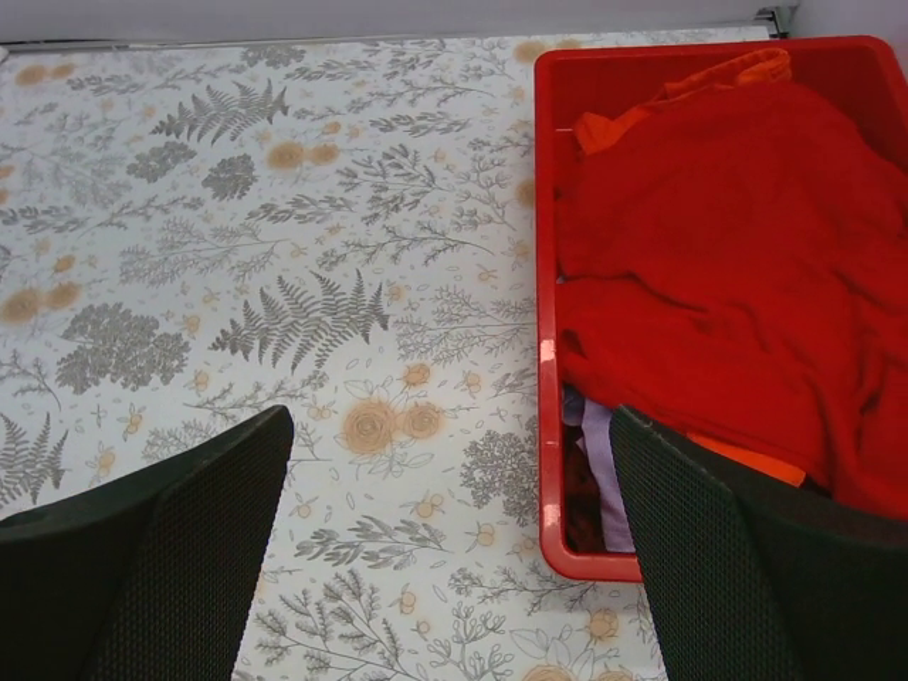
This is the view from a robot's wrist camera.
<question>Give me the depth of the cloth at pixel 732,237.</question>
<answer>39.4 centimeters</answer>
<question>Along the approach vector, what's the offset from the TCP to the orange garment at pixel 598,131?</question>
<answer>38.8 centimeters</answer>
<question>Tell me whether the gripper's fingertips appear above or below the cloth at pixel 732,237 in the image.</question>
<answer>below</answer>
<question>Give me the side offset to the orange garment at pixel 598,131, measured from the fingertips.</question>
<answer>12.8 centimeters right</answer>
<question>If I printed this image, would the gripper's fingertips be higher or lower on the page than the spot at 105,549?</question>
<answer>higher</answer>
